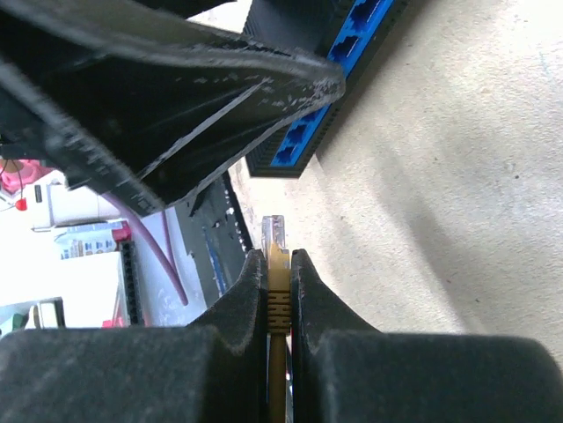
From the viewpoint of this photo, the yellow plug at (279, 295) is 96 mm away.
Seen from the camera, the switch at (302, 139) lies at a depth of 176 mm.
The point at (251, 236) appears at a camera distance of 289 mm.
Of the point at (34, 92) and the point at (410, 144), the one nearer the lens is the point at (34, 92).
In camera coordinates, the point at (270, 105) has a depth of 135 mm.
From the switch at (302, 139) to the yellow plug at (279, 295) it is 98 mm.
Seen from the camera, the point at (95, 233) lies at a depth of 683 mm.
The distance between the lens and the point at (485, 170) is 127 mm.
